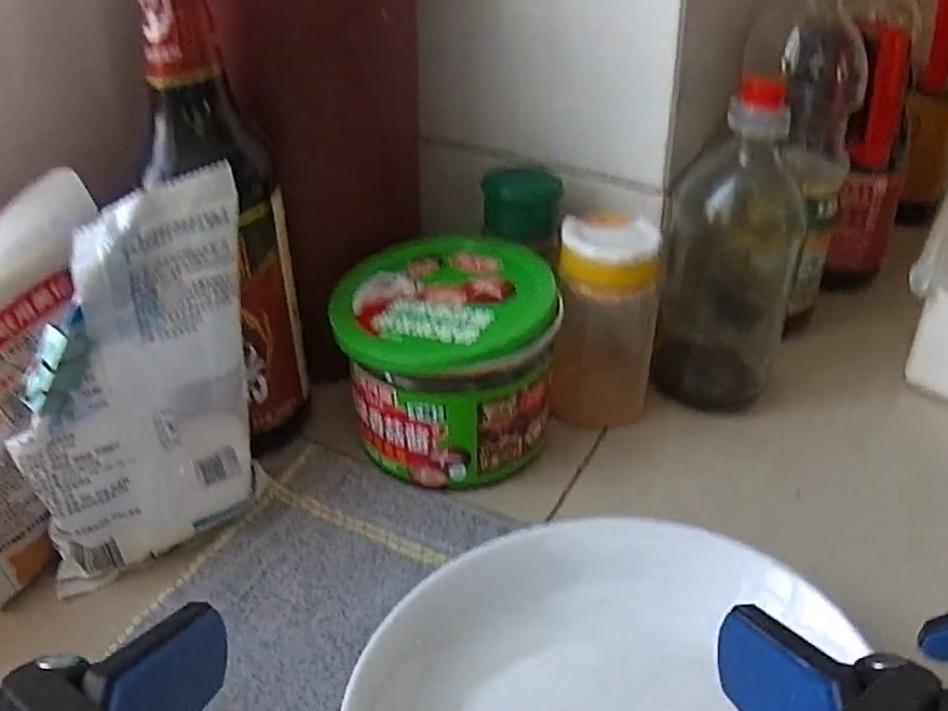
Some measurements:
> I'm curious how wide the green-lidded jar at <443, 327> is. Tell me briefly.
roughly 0.094 m
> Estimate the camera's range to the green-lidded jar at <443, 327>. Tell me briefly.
Somewhere near 0.344 m.
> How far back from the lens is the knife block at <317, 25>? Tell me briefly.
Roughly 0.334 m from the viewpoint.
